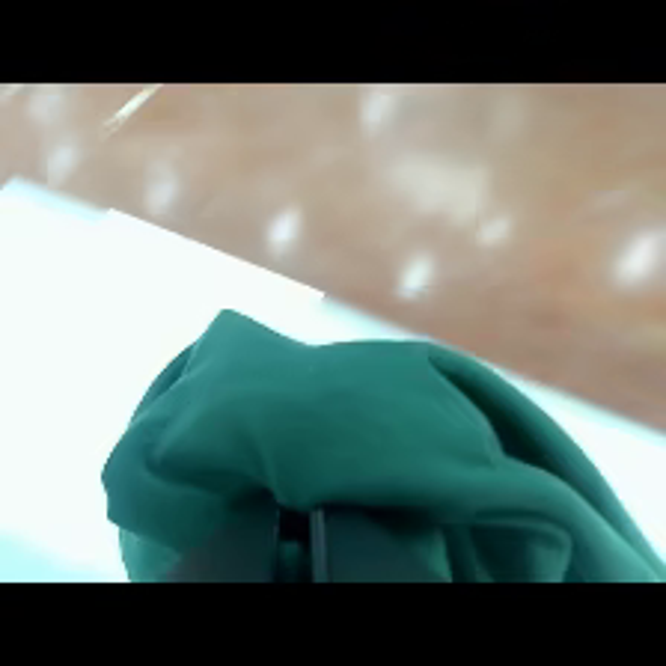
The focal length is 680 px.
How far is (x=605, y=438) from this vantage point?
1.986ft
